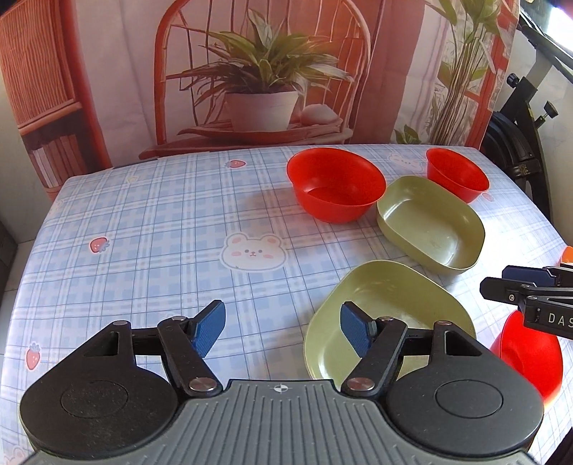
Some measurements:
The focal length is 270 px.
Along the camera's viewing axis, the spot at column 137, row 292 is 9.4 inches out.
From the lens, the spot at column 260, row 31 is about 13.9 inches away.
Taking depth into account, the spot at column 123, row 333 and the spot at column 345, row 267 are 9.1 inches apart.
